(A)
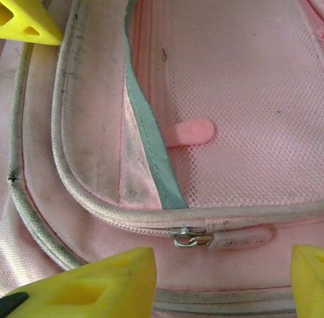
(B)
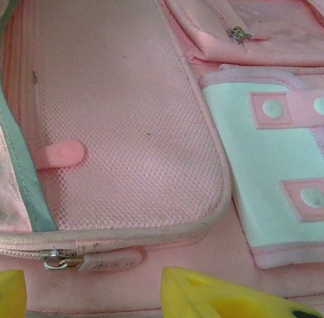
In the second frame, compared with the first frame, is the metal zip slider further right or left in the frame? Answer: Left
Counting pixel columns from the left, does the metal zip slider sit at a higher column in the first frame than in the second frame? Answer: Yes
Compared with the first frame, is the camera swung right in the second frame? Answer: Yes
